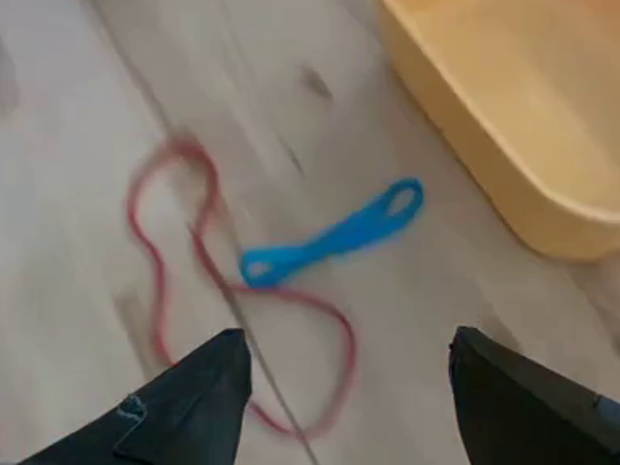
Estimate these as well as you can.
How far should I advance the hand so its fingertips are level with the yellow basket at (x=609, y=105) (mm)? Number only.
130
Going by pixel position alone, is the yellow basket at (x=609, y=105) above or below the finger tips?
above
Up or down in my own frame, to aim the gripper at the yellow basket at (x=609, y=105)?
up
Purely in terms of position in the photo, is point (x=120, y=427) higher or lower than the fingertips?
lower
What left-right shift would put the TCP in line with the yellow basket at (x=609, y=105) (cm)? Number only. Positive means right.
11.3
